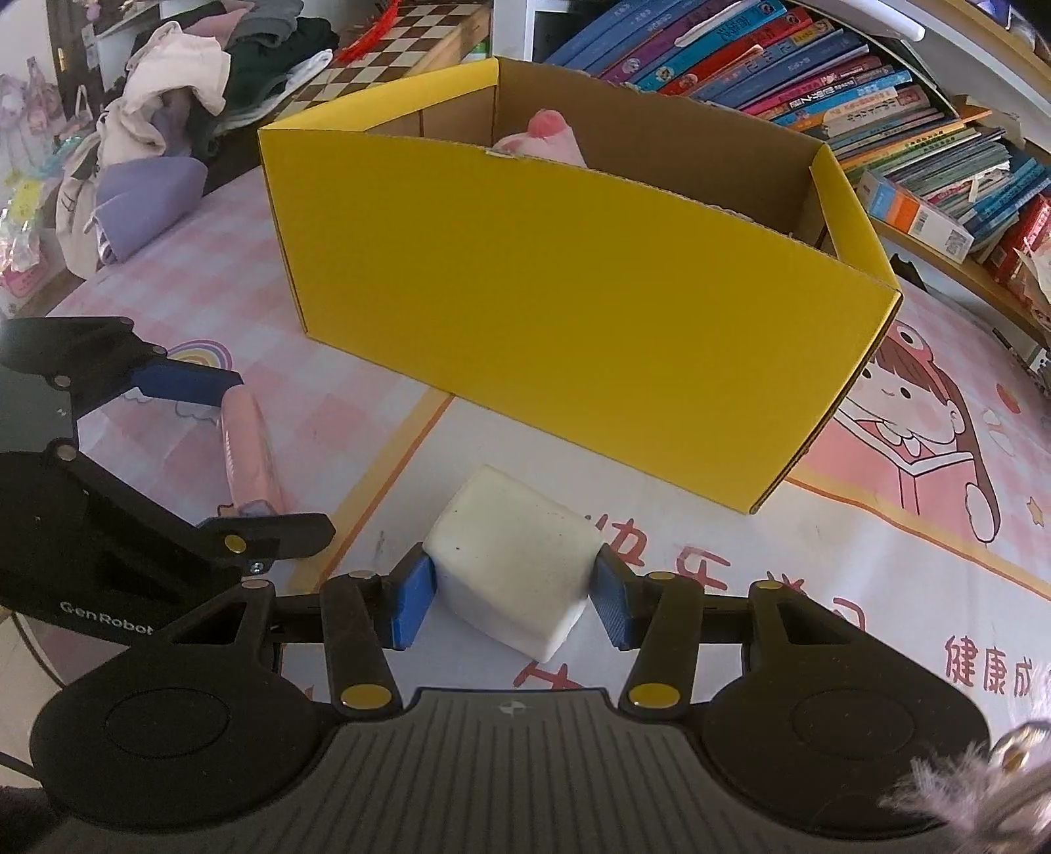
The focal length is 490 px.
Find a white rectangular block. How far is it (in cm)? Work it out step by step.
Pixel: (516, 559)
Edges: (436, 521), (586, 604)
Apparent size = √((586 - 436)² + (604 - 521)²) = 171 px
Real size ≈ 4.9 cm
Distance from the camera = focal length × real size / apparent size = 490 × 4.9 / 171 = 14.0 cm
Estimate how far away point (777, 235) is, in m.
0.106
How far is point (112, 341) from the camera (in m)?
0.156
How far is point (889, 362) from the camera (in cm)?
27.2
